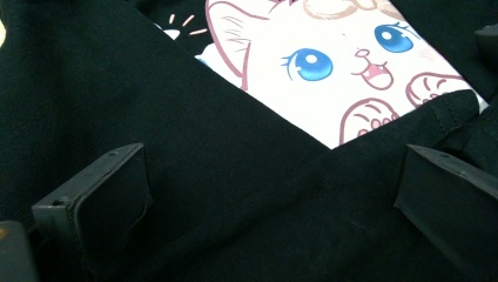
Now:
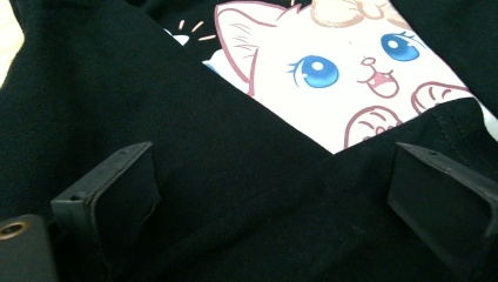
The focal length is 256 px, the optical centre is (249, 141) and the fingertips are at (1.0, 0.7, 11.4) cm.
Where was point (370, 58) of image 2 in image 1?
[364, 49]
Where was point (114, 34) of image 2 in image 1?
[102, 29]
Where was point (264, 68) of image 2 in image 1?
[258, 62]
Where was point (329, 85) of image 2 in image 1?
[323, 78]
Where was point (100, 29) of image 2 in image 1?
[87, 24]
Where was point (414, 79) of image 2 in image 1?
[408, 70]
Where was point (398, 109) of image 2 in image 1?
[392, 101]
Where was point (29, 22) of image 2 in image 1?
[10, 17]
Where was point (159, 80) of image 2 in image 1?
[150, 76]
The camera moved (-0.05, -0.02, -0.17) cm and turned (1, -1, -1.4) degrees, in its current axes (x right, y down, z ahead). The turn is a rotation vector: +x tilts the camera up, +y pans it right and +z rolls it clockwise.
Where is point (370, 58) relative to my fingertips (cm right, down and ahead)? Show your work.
Same point in image 1: (364, 49)
Lens distortion: small
Corrected for the turn = (364, 49) rotated by (-1, 1, 1.4) degrees = (371, 56)
Parallax in y = 56 - 58 = -2 px, too small to triangulate
Depth by eye ≈ 13.1 cm
Right of the camera = (x - centre x) × depth / focal length = (370 - 249) × 13.1 / 256 = 6.2 cm
Down from the camera = (y - centre y) × depth / focal length = (58 - 141) × 13.1 / 256 = -4.2 cm
Offset = (right, down, depth) - fingertips = (6.2, -4.2, 13.1) - (1.0, 0.7, 11.4) = (5.2, -4.9, 1.7) cm
Would the fingertips close on that exact spot? no
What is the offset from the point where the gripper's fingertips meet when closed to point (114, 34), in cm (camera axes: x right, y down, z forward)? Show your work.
Same point in image 1: (102, 29)
Lens distortion: small
Corrected for the turn = (102, 29) rotated by (-1, 1, 1.4) degrees = (112, 32)
Parallax in x = 112 - 114 = -2 px, too small to triangulate
Depth by eye ≈ 12.1 cm
Right of the camera = (x - centre x) × depth / focal length = (114 - 249) × 12.1 / 256 = -6.4 cm
Down from the camera = (y - centre y) × depth / focal length = (34 - 141) × 12.1 / 256 = -5.1 cm
Offset = (right, down, depth) - fingertips = (-6.4, -5.1, 12.1) - (1.0, 0.7, 11.4) = (-7.4, -5.8, 0.7) cm
Would the fingertips close on that exact spot? no
